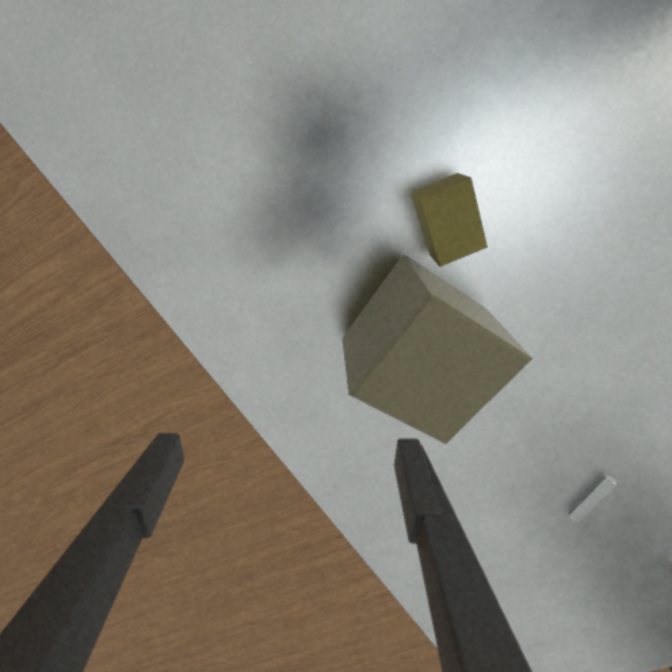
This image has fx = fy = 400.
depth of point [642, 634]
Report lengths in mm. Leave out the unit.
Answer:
391
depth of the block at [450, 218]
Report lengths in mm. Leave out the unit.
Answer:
175
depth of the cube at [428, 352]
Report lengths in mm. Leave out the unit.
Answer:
164
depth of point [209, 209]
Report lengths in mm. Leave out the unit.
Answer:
188
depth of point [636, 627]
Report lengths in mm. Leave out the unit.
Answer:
384
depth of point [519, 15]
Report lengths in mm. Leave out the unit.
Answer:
160
